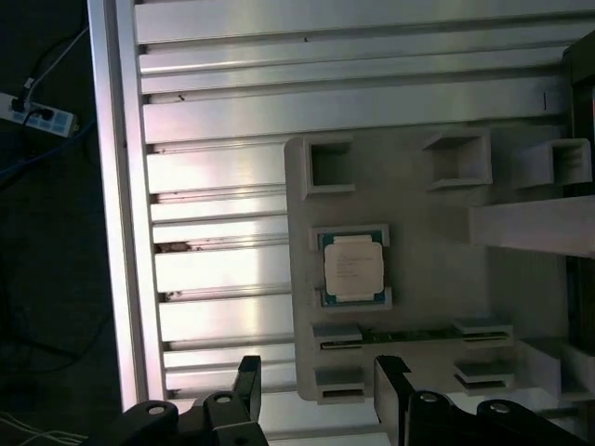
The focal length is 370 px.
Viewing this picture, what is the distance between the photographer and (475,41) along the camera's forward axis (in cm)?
29.0

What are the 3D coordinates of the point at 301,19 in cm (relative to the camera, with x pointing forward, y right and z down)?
(29.0, 0.5, -16.6)

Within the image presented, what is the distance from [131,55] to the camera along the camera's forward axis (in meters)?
0.289

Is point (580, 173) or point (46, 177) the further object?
point (46, 177)

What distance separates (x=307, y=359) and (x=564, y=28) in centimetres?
33.3

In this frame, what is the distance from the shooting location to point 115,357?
1.125 m

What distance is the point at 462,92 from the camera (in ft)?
0.953

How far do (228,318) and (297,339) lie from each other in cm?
5.8

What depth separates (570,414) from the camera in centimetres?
29.9

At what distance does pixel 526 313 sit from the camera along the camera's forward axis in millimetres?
289

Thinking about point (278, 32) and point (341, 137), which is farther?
point (278, 32)

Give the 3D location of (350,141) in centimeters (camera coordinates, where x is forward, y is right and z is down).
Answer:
(25.0, 3.7, -5.9)

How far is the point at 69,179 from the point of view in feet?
3.637

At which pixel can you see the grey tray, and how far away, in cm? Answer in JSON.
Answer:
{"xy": [437, 252], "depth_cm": 28.7}

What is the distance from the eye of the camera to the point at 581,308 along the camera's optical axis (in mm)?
282

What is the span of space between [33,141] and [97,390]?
788 millimetres

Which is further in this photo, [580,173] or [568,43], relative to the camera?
[568,43]

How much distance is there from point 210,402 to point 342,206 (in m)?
0.203
